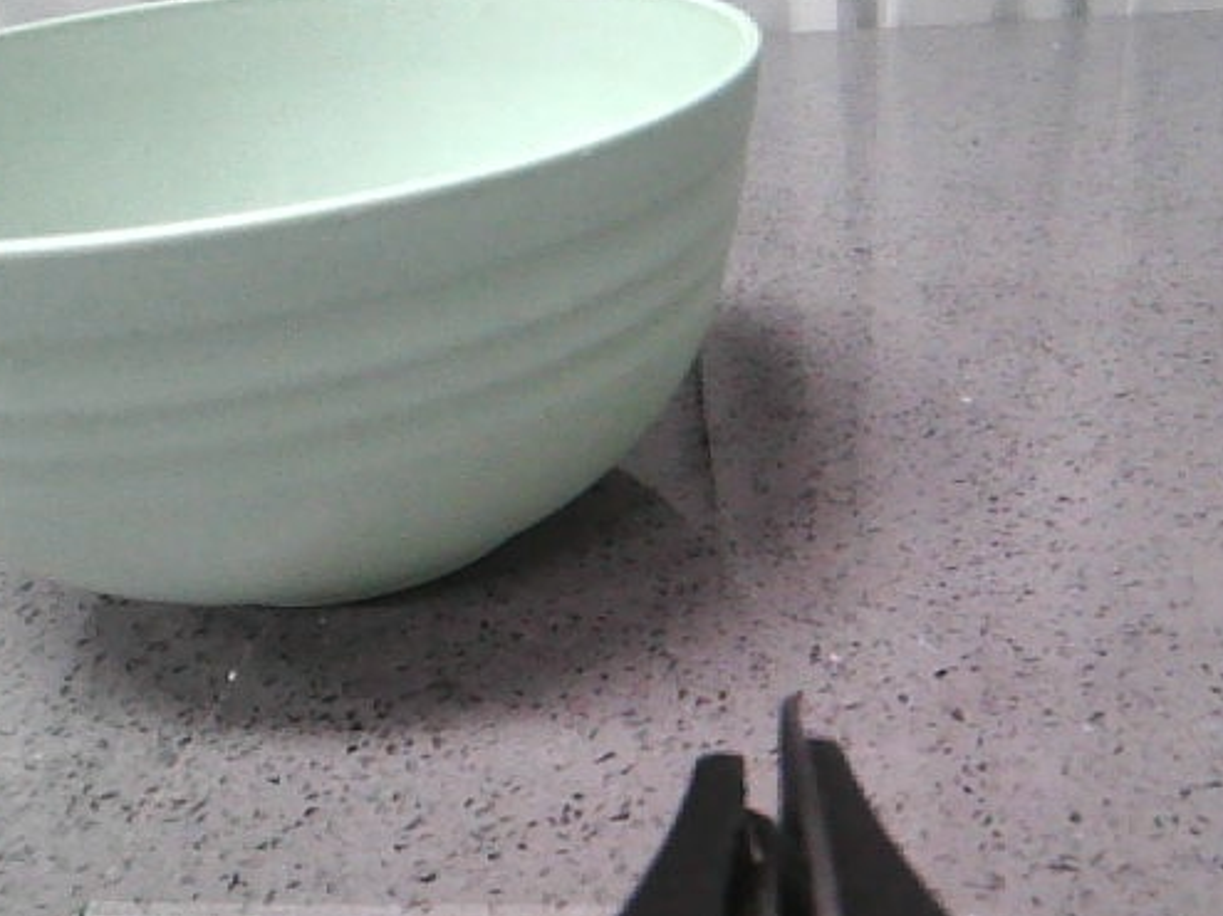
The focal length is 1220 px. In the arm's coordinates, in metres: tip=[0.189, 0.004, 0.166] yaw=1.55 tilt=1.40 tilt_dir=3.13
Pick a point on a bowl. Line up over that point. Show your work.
Bowl: pixel (347, 266)
Going straight down, the gripper lands: below the image
Gap right in the image: about -0.056 m
Gap up in the image: about 0.075 m
Image right, in the arm's axes = (cos(yaw), sin(yaw)) = (cos(1.55), sin(1.55)) = (0.021, 1.000)
Image up, in the arm's axes = (-sin(yaw), cos(yaw)) = (-1.000, 0.021)
Move = gap right * image right + gap up * image up = -0.056 * (0.021, 1.000) + 0.075 * (-1.000, 0.021) = (-0.076, -0.054) m
Goal = tip + move = (0.189, 0.004) + (-0.076, -0.054) = (0.113, -0.050) m
Distance to move = sqrt((-0.076)^2 + (-0.054)^2) = 0.093 m
Lined up already (within 0.02 m)? 0.093 >= 0.02, so no
